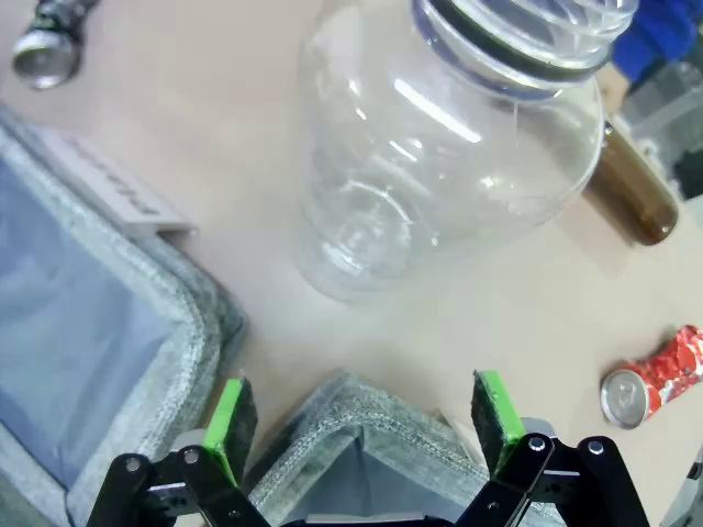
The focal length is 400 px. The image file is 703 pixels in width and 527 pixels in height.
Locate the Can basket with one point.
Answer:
[363, 401]

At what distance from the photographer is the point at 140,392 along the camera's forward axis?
0.15 m

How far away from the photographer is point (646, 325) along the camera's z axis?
0.975ft

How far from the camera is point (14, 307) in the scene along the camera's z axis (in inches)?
8.48

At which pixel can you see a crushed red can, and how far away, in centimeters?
[654,379], 24.6 centimeters

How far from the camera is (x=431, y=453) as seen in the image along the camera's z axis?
243 mm

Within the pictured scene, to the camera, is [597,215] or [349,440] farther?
[597,215]

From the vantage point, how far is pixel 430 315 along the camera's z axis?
0.27m

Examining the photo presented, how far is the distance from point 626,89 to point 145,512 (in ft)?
1.72

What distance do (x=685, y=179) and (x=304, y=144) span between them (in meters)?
0.41

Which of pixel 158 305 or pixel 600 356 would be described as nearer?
pixel 158 305

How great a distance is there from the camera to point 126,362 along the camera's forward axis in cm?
22.5

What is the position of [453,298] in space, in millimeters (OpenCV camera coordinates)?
(70, 18, 272)

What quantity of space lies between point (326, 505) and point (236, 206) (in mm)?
208

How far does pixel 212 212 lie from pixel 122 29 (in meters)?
0.21

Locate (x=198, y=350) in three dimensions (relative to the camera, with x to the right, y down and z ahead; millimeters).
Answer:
(-62, 32, 151)

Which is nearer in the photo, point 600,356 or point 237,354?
point 237,354

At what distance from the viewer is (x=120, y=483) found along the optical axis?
8.4 centimetres

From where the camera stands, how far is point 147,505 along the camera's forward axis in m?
0.09
